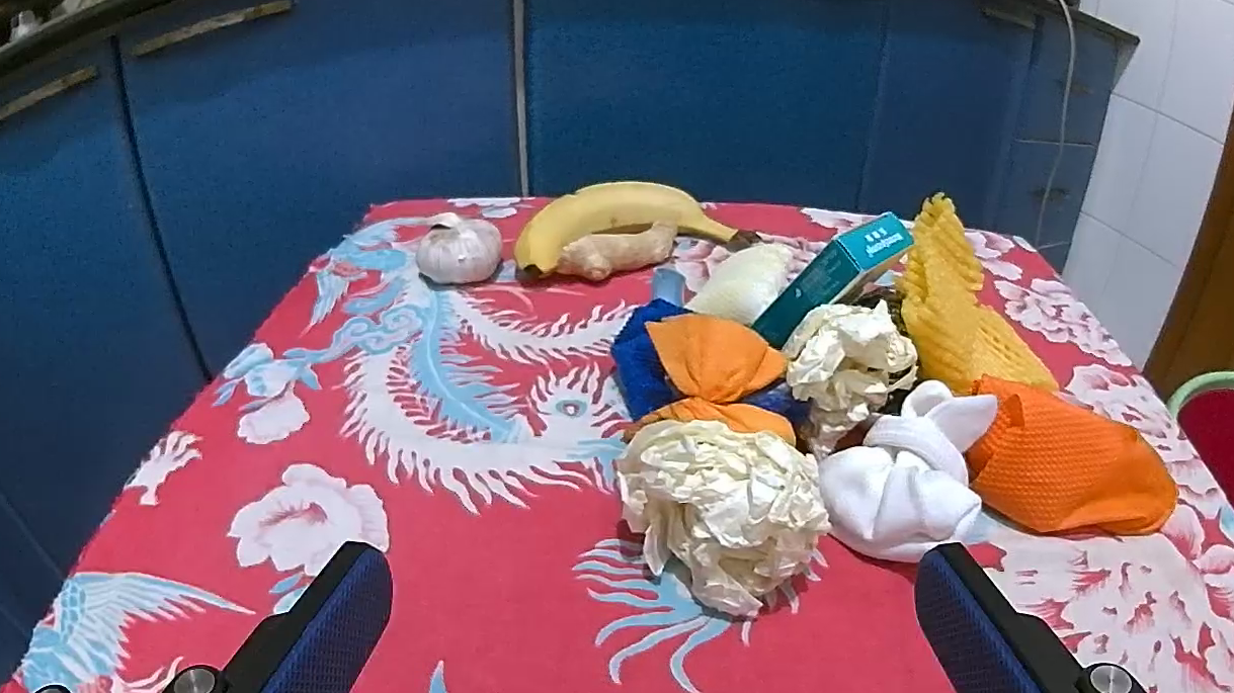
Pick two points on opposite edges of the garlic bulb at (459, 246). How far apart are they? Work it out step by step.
Actual size ≈ 4.1 cm
Edges: (452, 284), (465, 219)
Size in pixels = √((465 − 452)² + (284 − 219)²) = 66 px
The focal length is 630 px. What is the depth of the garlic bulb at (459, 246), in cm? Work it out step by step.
Distance = focal length × actual size / size in pixels = 630 × 4.1 / 66 = 39.1 cm
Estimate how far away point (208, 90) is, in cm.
40.5
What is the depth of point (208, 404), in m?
0.271
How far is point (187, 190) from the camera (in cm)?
44.0
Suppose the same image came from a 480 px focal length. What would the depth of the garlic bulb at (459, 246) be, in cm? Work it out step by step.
Distance = focal length × actual size / size in pixels = 480 × 4.1 / 66 = 29.8 cm
